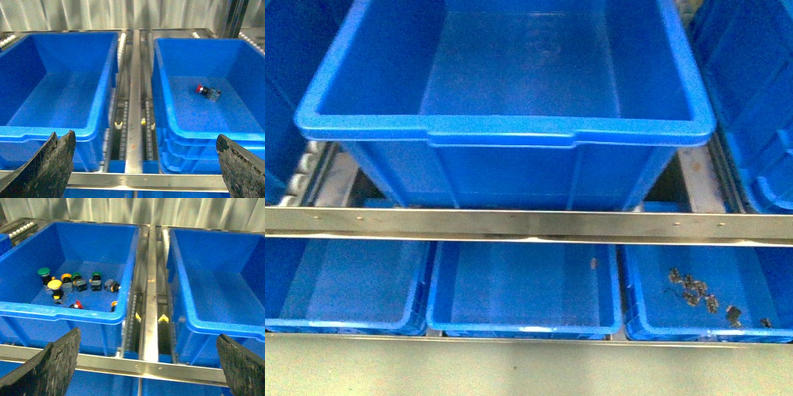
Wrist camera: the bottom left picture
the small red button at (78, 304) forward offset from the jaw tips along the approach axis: 35.8 centimeters
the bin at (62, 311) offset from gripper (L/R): left 13.3 centimeters
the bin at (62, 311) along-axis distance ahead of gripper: 16.9 centimeters
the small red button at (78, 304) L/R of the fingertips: left
